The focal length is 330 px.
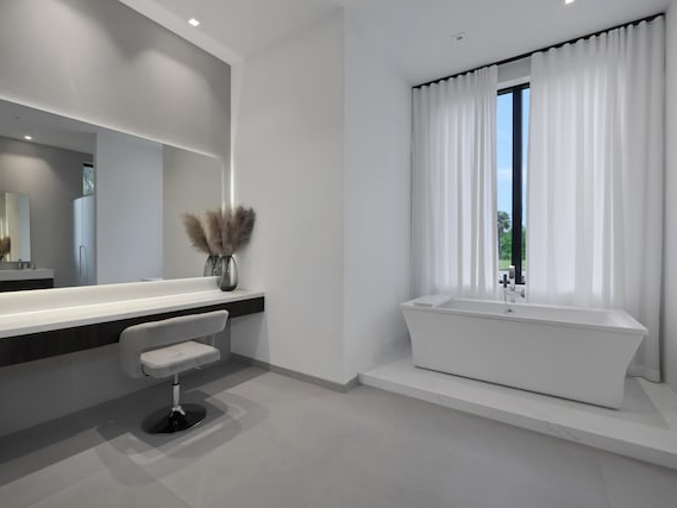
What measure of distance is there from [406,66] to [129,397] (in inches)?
157

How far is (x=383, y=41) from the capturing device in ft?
9.95

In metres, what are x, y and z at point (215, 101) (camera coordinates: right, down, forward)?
(-1.24, -1.53, 3.29)

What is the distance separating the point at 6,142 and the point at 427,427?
336 centimetres

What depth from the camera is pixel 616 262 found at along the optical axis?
9.61 ft

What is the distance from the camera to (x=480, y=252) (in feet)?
11.7

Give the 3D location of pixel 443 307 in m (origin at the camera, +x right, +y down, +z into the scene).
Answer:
(1.01, 0.52, 3.27)

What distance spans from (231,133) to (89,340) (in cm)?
235

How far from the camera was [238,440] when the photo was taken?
202 cm

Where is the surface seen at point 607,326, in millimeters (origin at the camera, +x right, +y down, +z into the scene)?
(1798, 487, 2291)

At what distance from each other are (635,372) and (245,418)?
321 cm

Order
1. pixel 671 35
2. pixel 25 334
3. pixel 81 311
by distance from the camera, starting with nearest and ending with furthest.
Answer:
1. pixel 25 334
2. pixel 81 311
3. pixel 671 35

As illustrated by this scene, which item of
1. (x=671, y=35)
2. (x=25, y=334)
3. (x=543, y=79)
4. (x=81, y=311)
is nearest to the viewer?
(x=25, y=334)

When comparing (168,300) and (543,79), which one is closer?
(168,300)

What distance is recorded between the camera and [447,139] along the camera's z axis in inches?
146

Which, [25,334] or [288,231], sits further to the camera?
[288,231]

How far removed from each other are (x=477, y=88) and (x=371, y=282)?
7.67 feet

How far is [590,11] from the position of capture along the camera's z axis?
2.70 m

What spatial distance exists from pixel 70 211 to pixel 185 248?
90 centimetres

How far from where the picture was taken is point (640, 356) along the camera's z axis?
9.50 ft

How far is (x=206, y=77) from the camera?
321 centimetres

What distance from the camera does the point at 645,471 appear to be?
1.80 meters

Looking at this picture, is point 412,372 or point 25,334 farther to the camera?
point 412,372
